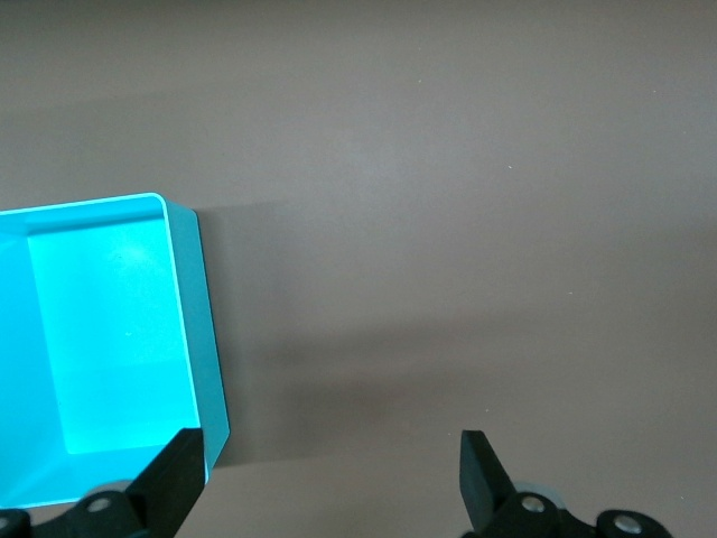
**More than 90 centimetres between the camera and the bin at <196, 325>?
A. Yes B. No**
B

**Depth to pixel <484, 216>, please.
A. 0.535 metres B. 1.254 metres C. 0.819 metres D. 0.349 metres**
A

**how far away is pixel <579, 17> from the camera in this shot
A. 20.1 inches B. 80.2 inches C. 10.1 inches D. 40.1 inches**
A

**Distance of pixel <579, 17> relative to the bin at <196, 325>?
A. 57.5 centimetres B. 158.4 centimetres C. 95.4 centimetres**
A

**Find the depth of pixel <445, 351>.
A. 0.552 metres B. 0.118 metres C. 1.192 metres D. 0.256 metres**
A

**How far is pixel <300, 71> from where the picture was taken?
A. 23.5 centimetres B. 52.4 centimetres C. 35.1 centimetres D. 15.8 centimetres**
B

